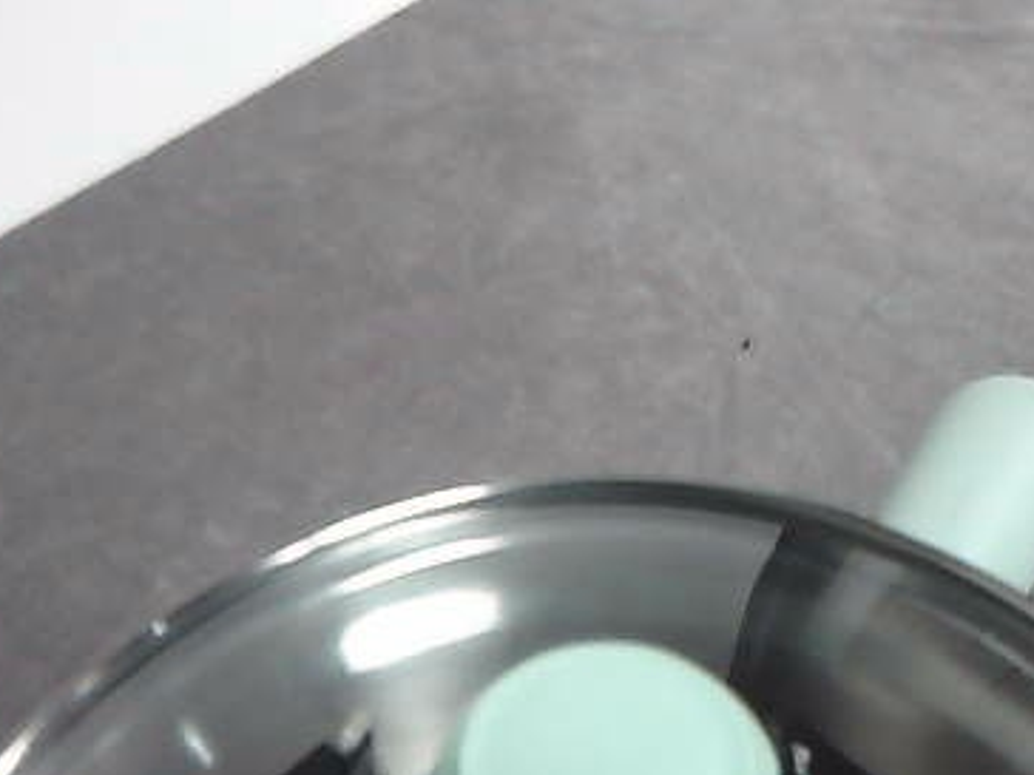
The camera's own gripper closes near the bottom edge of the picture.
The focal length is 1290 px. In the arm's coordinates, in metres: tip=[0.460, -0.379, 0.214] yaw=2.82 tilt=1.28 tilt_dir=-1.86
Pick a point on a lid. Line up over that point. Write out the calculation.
Lid: at (998, 728)
Spot straight below the gripper: (579, 763)
Offset right in the picture ≈ 0.052 m
Offset up in the picture ≈ 0.036 m
Picture right, in the arm's axes = (cos(yaw), sin(yaw)) = (cos(2.82), sin(2.82)) = (-0.949, 0.316)
Picture up, in the arm's axes = (-sin(yaw), cos(yaw)) = (-0.316, -0.949)
Move = offset right × picture right + offset up × picture up = 0.052 × (-0.949, 0.316) + 0.036 × (-0.316, -0.949) = (-0.061, -0.018) m
Goal = tip + move = (0.460, -0.379) + (-0.061, -0.018) = (0.399, -0.397) m
Distance to move = √((-0.061)² + (-0.018)²) = 0.064 m
Lined up before the move (within 0.02 m)? 0.064 ≥ 0.02, so no
